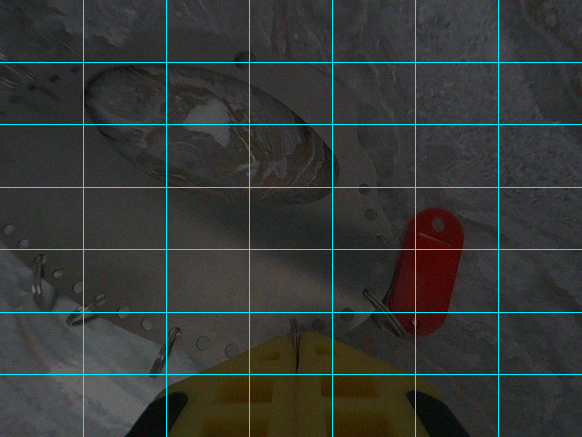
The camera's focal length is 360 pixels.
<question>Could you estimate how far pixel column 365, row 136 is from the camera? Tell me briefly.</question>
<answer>Close to 14.7 cm.</answer>
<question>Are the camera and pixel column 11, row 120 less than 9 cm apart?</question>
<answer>no</answer>
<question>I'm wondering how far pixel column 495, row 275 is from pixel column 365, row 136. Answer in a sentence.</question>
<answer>My estimate is 7.5 cm.</answer>
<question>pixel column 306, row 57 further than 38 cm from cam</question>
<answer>no</answer>
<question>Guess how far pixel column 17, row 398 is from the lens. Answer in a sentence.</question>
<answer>Pixel column 17, row 398 sits about 13.3 cm away.</answer>
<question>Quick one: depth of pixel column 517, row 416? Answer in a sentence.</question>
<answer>Its depth is about 12.8 cm.</answer>
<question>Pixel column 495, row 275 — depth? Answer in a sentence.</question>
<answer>It's about 13.7 cm away.</answer>
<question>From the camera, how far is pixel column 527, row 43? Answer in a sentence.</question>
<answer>I'd estimate 15.3 cm.</answer>
